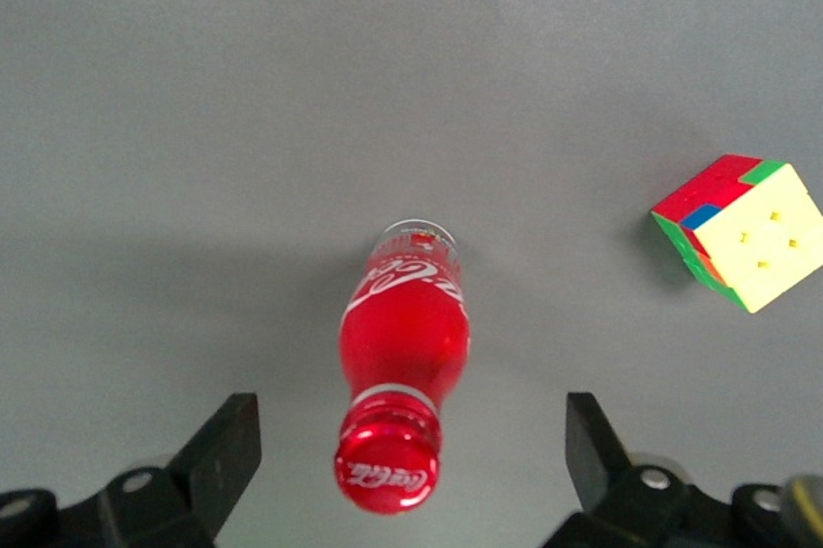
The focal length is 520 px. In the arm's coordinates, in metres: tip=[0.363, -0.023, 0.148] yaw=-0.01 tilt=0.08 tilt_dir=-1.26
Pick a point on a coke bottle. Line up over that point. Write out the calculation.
Coke bottle: at (404, 334)
Where the gripper would land: (407, 402)
Error right in the picture: about -0.001 m
Error up in the picture: about 0.010 m
Picture right, in the arm's axes = (cos(yaw), sin(yaw)) = (cos(-0.01), sin(-0.01)) = (1.000, -0.010)
Picture up, in the arm's axes = (-sin(yaw), cos(yaw)) = (0.010, 1.000)
Move = error right * picture right + error up * picture up = -0.001 * (1.000, -0.010) + 0.010 * (0.010, 1.000) = (-0.001, 0.010) m
New position = tip + move = (0.363, -0.023) + (-0.001, 0.010) = (0.362, -0.013) m
Distance to move = sqrt((-0.001)^2 + 0.010^2) = 0.010 m
Lined up already (within 0.02 m)? 0.010 < 0.02, so yes
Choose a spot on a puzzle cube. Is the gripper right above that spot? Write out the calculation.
Puzzle cube: at (746, 232)
Where the gripper would land: (407, 402)
Error right in the picture: about 0.169 m
Error up in the picture: about 0.022 m
Picture right, in the arm's axes = (cos(yaw), sin(yaw)) = (cos(-0.01), sin(-0.01)) = (1.000, -0.010)
Picture up, in the arm's axes = (-sin(yaw), cos(yaw)) = (0.010, 1.000)
Move = error right * picture right + error up * picture up = 0.169 * (1.000, -0.010) + 0.022 * (0.010, 1.000) = (0.169, 0.020) m
New position = tip + move = (0.363, -0.023) + (0.169, 0.020) = (0.532, -0.003) m
Distance to move = sqrt(0.169^2 + 0.020^2) = 0.170 m
Lined up (within 0.02 m)? 0.170 >= 0.02, so no
